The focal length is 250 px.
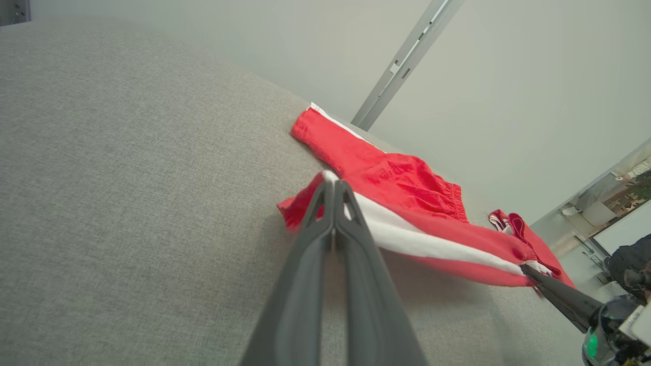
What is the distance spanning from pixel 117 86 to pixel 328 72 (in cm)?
58.9

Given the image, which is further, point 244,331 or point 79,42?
point 79,42

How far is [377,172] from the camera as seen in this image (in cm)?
36.1

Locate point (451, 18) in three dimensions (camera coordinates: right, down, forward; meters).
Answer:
(0.349, -0.436, 0.666)

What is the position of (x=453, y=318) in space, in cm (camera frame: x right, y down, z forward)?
(14.2, 15.9, 26.8)

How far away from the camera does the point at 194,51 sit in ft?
1.33

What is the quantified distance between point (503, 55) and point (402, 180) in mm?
649

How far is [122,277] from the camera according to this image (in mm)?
152

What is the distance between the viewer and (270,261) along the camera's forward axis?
0.21 metres

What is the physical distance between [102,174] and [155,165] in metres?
0.04

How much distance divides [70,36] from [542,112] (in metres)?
1.21

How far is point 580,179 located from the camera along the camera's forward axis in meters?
1.02

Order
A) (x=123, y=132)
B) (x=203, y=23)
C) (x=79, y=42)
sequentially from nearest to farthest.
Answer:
(x=123, y=132)
(x=79, y=42)
(x=203, y=23)

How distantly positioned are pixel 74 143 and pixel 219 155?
11.3 centimetres

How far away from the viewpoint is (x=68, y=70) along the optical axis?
23.5 centimetres

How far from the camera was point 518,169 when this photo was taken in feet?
3.23

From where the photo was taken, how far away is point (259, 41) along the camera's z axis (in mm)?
686

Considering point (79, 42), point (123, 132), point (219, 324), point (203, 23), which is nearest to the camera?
point (219, 324)

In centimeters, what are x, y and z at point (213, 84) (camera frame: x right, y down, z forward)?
(-15.8, -12.9, 34.6)

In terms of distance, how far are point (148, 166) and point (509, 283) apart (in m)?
0.38

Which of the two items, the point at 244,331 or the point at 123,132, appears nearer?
the point at 244,331

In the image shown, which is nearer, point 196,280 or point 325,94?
point 196,280

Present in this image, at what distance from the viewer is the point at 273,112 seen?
36.9cm
